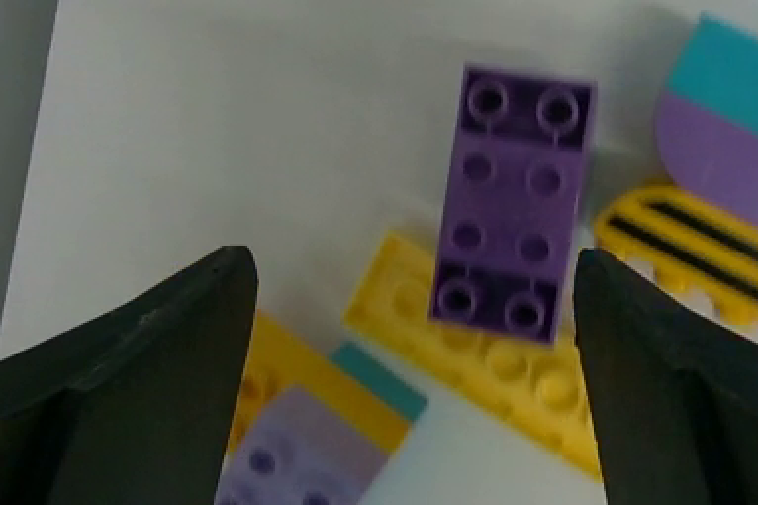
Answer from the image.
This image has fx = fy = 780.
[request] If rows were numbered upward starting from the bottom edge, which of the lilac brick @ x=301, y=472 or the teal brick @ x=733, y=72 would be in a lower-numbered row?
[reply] The lilac brick
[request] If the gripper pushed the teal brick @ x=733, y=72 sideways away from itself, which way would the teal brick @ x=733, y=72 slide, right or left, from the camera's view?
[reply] Right
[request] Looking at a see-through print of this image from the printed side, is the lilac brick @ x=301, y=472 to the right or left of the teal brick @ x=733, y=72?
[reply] Left
